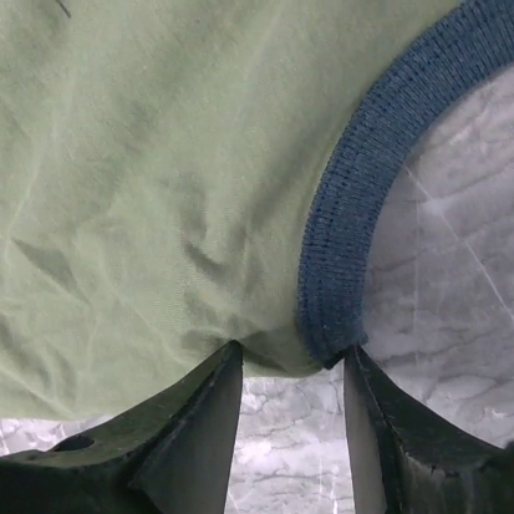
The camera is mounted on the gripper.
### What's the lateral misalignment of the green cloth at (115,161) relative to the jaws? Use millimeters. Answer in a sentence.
The lateral shift required before the jaws line up with the green cloth is 52 mm to the left.

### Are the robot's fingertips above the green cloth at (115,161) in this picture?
No.

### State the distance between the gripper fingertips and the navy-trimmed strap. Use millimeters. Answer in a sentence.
The separation between the fingertips and the navy-trimmed strap measures 97 mm.

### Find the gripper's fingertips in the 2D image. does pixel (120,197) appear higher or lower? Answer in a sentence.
In the 2D image, pixel (120,197) appears higher than the gripper's fingertips.

